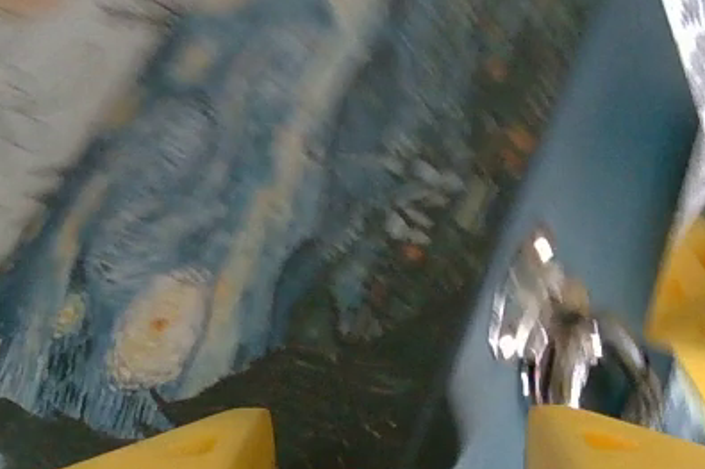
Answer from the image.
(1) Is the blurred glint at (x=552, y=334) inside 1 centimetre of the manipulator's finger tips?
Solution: no
